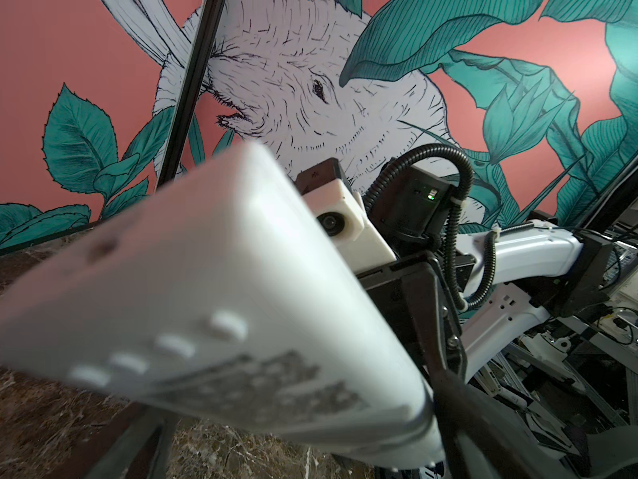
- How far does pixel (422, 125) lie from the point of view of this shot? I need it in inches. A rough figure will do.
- 26 in
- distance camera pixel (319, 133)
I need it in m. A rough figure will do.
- 0.69 m
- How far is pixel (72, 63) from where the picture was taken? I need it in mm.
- 428 mm
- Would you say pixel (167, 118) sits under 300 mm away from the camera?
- Nope
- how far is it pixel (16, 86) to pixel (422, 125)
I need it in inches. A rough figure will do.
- 30 in
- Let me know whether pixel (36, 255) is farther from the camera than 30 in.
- Nope
